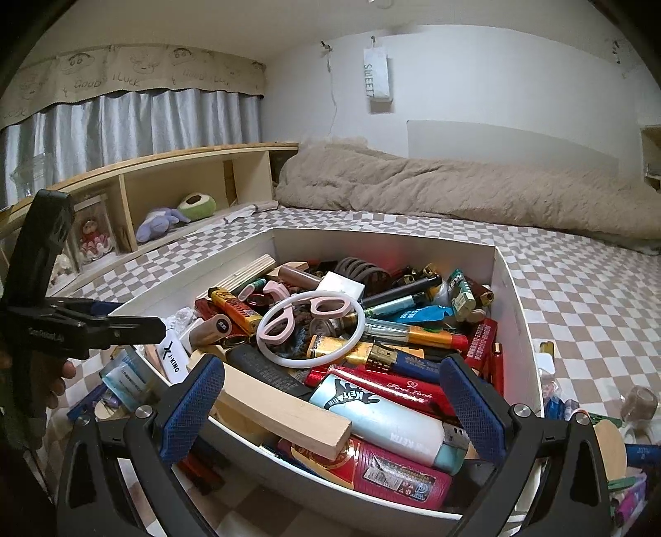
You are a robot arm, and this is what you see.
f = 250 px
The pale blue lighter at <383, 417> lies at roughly 10 centimetres from the camera.
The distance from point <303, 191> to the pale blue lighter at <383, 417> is 104 centimetres.
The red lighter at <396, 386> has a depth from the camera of 12 centimetres.
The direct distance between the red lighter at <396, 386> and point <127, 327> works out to 17 centimetres.
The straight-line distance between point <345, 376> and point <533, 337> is 28 centimetres.
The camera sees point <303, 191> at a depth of 103 centimetres.
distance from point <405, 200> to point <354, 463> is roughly 92 centimetres
